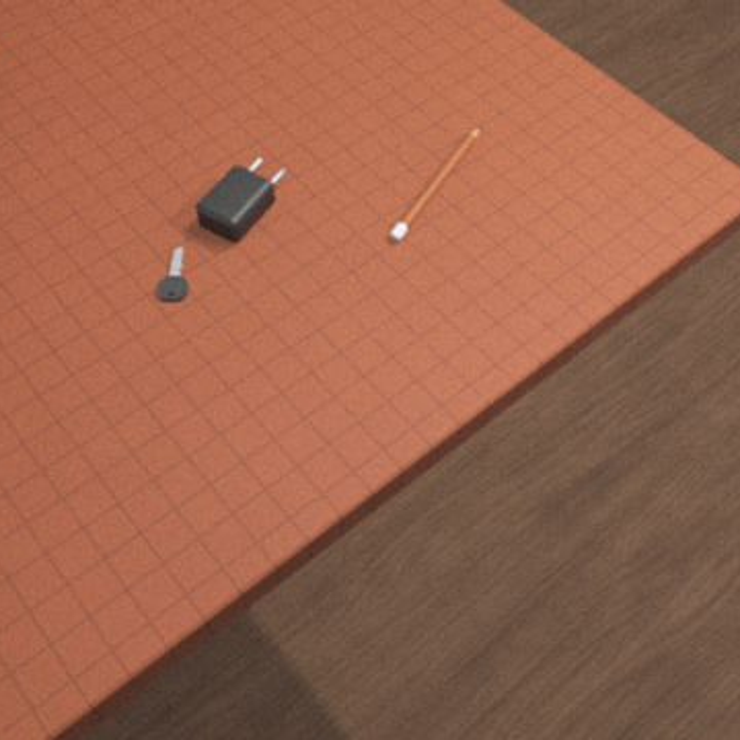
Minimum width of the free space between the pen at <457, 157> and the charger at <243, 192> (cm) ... 8 cm
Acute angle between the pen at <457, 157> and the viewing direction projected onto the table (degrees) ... 31 deg
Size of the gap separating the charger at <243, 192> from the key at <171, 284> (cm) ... 2 cm
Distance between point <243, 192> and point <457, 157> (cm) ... 15 cm
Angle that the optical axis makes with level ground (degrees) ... 58 deg
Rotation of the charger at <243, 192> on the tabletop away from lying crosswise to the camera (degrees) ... 58 deg
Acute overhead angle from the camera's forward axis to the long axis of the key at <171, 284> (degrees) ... 2 deg
